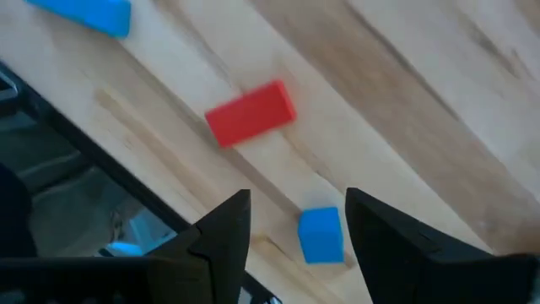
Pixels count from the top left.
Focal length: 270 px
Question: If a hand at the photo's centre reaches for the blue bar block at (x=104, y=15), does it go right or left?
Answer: Left

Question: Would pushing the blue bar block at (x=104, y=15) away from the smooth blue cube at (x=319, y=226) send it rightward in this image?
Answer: No

